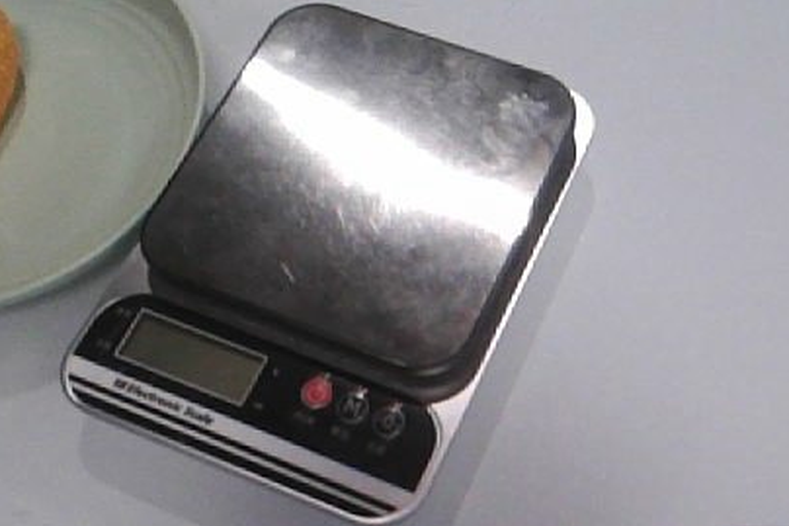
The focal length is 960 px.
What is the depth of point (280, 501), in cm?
36.5
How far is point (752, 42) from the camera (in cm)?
45.3
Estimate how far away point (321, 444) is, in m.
0.347
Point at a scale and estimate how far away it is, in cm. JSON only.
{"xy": [340, 241], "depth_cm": 36.6}
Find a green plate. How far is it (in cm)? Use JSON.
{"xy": [102, 124], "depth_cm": 42.9}
